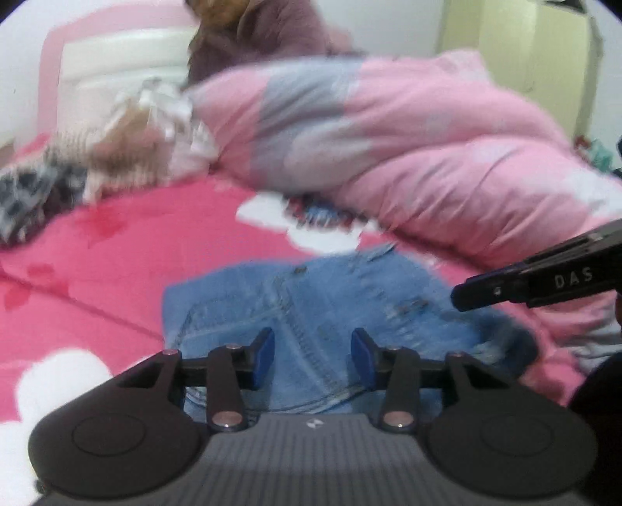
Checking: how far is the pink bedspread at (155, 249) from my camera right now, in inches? 11.8 in
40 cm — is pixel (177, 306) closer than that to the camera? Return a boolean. true
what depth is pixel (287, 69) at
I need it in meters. 0.374 m
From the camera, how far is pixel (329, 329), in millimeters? 191 mm
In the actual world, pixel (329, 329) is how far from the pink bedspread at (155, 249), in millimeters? 231 mm
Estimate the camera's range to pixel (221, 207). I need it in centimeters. 40.4 cm
